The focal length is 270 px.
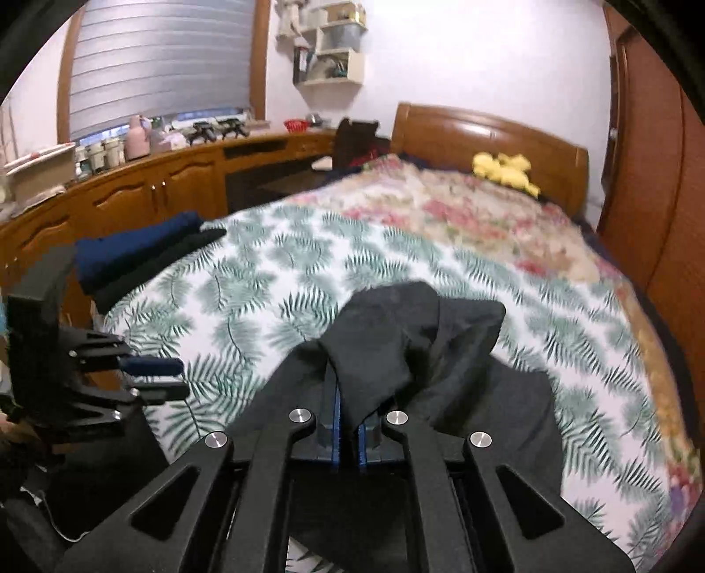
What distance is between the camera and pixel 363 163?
153.0 cm

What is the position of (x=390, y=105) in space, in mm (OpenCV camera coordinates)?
(357, -1484, 1742)

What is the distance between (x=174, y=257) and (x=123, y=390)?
449mm

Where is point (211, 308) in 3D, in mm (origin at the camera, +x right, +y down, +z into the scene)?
(-226, 26, 417)

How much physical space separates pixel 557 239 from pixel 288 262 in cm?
103.3

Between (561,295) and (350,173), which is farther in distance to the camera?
(350,173)

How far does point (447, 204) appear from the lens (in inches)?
43.42

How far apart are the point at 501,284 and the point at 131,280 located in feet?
2.68

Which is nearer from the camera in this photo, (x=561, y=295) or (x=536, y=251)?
(x=561, y=295)

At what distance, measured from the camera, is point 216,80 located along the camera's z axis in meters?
1.27

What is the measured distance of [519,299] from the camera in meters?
0.50

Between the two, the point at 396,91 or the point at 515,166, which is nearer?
the point at 515,166

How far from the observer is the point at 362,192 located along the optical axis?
114.1cm

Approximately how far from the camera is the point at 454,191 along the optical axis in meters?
1.33

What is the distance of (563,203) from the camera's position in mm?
1323

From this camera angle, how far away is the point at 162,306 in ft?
1.33

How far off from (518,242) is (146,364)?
1.02 metres
